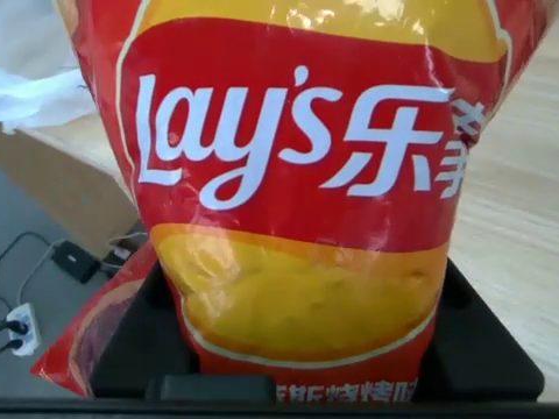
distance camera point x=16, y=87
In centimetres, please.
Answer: 37.9
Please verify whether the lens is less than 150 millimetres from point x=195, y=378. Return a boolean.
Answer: True
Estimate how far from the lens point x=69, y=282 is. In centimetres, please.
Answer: 139.6
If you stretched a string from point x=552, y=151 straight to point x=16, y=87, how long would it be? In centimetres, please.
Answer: 49.2
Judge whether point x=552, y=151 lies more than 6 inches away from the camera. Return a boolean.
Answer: True
